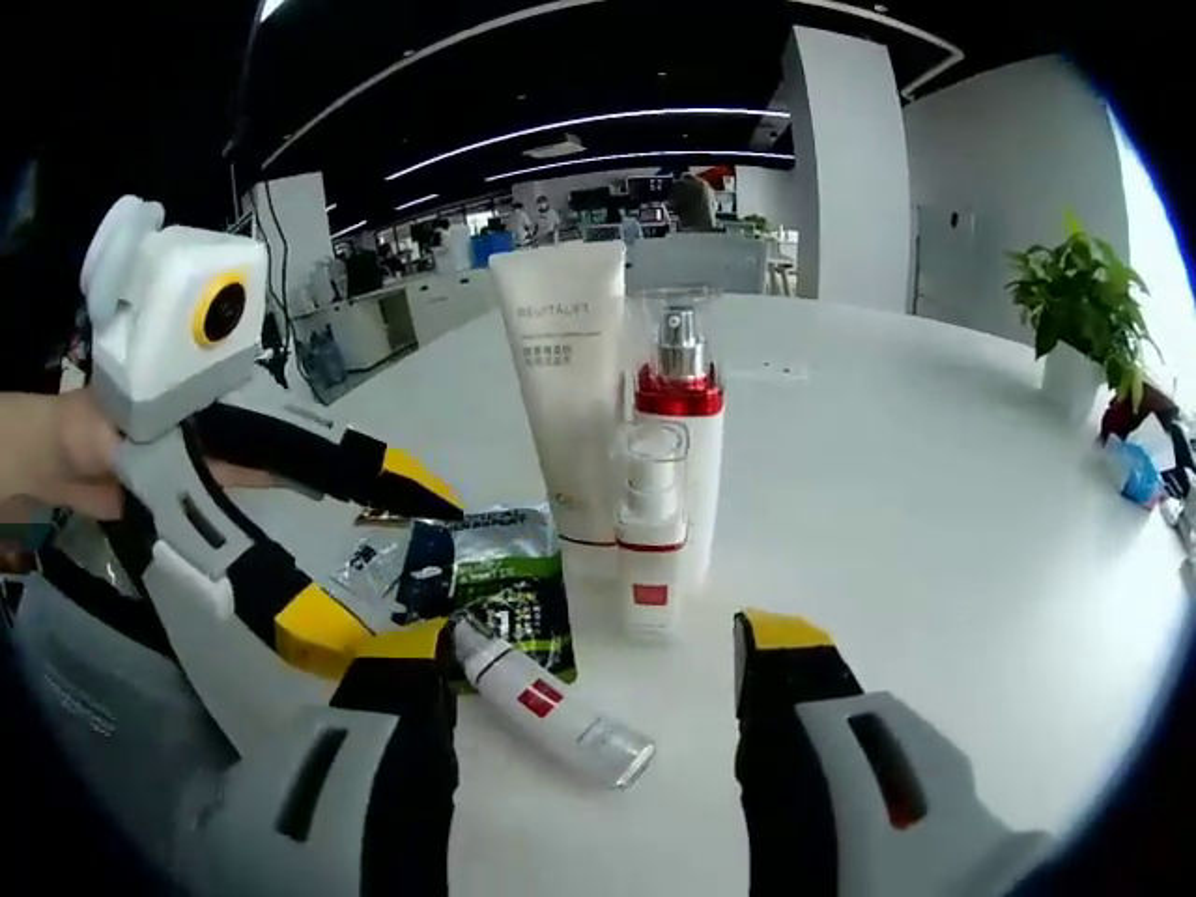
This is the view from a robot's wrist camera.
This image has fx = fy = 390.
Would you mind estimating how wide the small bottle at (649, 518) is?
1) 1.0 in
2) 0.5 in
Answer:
1
